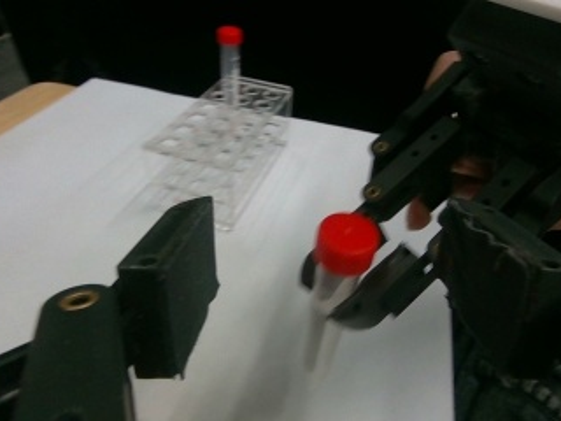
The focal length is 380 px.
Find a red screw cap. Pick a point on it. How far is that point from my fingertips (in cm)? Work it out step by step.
Where the fingertips would meet: at (325, 236), depth ≈ 11.4 cm
Red screw cap: at (347, 241), depth ≈ 12.9 cm
Forward = object depth - fingertip depth = 12.9 - 11.4 = 1.5 cm
Right of the fingertips ≈ 0.9 cm
Down from the fingertips ≈ 0.3 cm
Straight-line distance = √(forward² + right² + down²) = √(1.5² + 0.9² + 0.3²) = 1.8 cm
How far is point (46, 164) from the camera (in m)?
0.400
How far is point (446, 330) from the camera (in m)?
0.288
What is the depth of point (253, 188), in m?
0.393
